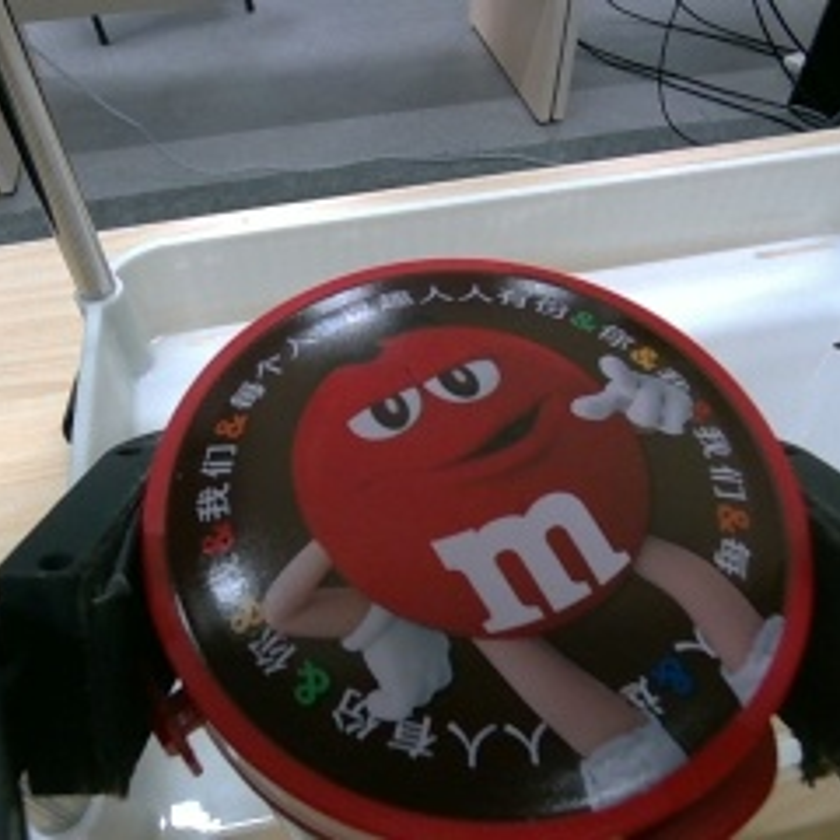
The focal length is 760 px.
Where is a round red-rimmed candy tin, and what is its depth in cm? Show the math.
Location: (474, 537)
Opposite edges: (145, 547), (806, 547)
Span in the image = 806 - 145 = 661 px
Actual span ≈ 6.5 cm
Distance from the camera = focal length · actual span / span in the image = 760 · 6.5 / 661 = 7.5 cm
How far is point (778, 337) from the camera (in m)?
0.279
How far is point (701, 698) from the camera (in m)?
0.066
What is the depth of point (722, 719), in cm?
6.5
